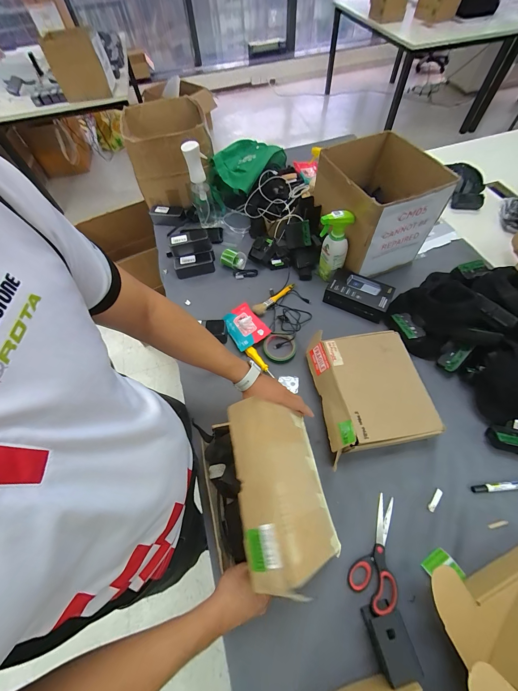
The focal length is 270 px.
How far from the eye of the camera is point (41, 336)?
0.203 meters

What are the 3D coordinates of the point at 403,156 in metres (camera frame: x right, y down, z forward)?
(0.411, -0.539, 0.758)

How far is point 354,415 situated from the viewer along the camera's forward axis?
1.875 feet

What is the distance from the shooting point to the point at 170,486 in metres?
0.352

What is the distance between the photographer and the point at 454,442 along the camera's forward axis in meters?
0.620

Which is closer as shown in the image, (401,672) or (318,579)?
(401,672)

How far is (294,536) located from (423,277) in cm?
86.5

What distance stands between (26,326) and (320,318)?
2.314 feet

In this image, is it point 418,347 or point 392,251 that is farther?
point 392,251

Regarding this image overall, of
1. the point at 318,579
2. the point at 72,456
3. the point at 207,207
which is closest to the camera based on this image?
the point at 72,456

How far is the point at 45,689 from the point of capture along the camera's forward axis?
0.912 feet

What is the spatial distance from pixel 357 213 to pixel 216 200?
57.5cm

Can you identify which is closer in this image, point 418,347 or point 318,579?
point 318,579

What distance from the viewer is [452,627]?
16.60 inches

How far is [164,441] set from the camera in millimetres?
352

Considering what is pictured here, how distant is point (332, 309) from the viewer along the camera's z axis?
2.670 ft

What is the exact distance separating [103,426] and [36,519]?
0.083 m

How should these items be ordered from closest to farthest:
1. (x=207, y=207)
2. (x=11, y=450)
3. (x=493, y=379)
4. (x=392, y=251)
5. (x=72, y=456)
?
(x=11, y=450) → (x=72, y=456) → (x=493, y=379) → (x=392, y=251) → (x=207, y=207)

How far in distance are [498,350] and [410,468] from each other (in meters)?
0.350

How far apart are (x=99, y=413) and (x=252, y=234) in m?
0.871

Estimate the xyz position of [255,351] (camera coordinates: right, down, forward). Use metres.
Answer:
(-0.009, 0.015, 0.736)

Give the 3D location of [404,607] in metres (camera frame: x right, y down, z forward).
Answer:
(0.264, 0.476, 0.483)

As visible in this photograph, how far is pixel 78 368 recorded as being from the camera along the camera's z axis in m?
0.226
